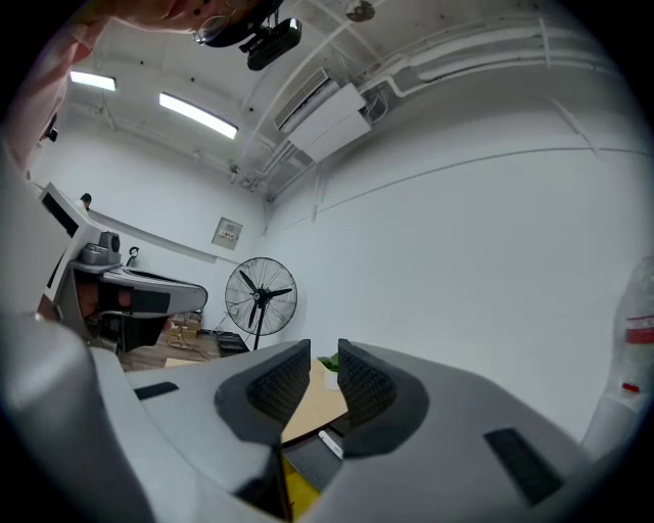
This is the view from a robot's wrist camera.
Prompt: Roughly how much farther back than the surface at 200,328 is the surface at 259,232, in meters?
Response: Approximately 0.85 m.

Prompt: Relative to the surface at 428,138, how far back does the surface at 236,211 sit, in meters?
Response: The surface at 236,211 is 1.69 m farther back.

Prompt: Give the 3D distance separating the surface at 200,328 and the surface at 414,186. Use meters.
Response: 3.44 m or so.

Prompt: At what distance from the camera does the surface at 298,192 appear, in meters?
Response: Roughly 2.37 m.

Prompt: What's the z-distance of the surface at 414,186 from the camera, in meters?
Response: About 0.96 m.

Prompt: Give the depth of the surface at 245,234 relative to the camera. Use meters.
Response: 2.76 m, roughly.

